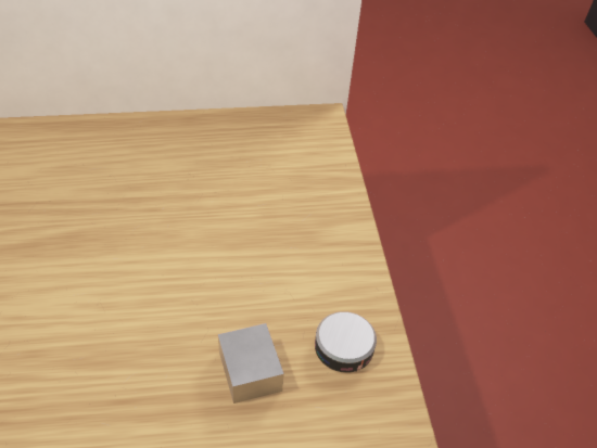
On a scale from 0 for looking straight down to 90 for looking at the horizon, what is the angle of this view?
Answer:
~43°
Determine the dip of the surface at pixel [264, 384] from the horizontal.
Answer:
~89°
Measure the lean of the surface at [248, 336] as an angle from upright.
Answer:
~90°
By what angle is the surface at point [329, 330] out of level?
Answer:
~0°
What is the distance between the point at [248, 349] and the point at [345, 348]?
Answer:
~14 centimeters
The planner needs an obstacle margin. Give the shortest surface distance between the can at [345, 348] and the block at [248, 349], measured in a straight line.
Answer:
~6 centimeters
